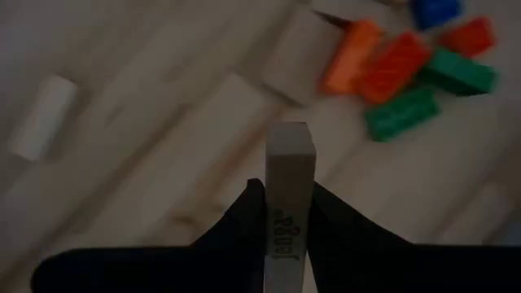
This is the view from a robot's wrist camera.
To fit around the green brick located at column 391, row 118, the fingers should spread 3.1cm.
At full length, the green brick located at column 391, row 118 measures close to 6.5cm.
